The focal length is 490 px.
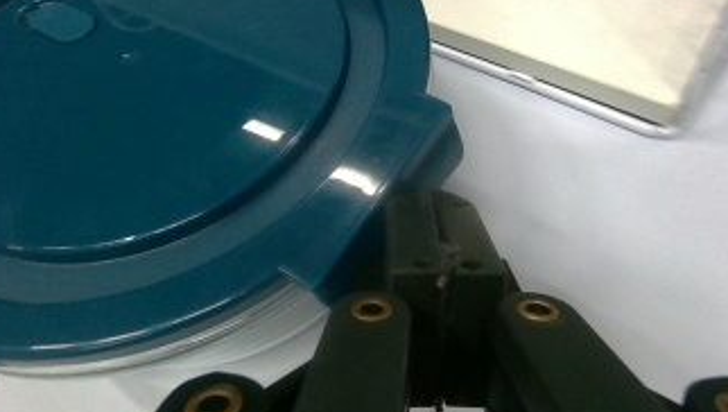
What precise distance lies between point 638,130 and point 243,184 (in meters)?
0.148

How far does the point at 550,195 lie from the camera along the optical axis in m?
0.168

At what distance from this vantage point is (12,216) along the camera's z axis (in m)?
0.100

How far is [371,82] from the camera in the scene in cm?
11.7

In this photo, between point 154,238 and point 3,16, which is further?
point 3,16

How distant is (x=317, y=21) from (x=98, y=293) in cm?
8.6

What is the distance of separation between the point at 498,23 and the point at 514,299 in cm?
15.3

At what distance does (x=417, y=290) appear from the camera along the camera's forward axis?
75 millimetres

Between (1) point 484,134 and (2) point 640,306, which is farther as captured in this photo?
(1) point 484,134

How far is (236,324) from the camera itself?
9.1 cm

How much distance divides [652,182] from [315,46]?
12.3 centimetres

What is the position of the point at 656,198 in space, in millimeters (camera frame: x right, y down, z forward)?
(99, -3, 162)

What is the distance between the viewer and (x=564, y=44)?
18.4 centimetres

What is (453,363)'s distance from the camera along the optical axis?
78mm

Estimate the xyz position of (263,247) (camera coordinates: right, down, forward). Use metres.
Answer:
(-0.019, 0.008, 0.092)

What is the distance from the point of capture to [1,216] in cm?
10.0

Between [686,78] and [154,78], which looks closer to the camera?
[154,78]

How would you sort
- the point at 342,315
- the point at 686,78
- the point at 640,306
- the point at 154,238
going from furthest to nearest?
the point at 686,78 → the point at 640,306 → the point at 154,238 → the point at 342,315

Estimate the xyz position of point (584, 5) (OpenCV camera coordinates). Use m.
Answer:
(0.088, -0.080, 0.193)

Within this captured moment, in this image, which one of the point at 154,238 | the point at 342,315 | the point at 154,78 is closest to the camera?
the point at 342,315

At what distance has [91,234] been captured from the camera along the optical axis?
95 millimetres

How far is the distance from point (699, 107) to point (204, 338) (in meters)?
0.189
